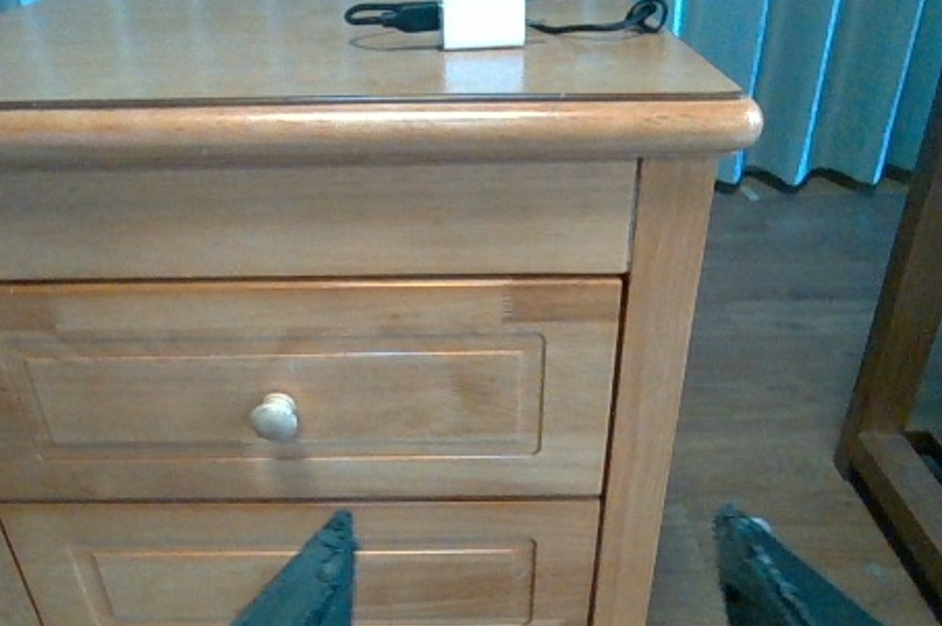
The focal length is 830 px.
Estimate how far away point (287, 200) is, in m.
0.398
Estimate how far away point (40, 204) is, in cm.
39.9
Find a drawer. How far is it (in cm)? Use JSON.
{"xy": [106, 392], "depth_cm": 46.0}
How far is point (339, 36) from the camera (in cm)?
50.2
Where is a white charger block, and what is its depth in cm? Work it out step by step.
Pixel: (484, 9)
Opposite edges: (443, 12), (526, 9)
Span in pixels = sqrt((526 - 443)**2 + (12 - 9)**2) = 83 px
True span ~ 4.6 cm
Depth = focal length * true span / span in pixels = 830 * 4.6 / 83 = 46.0 cm
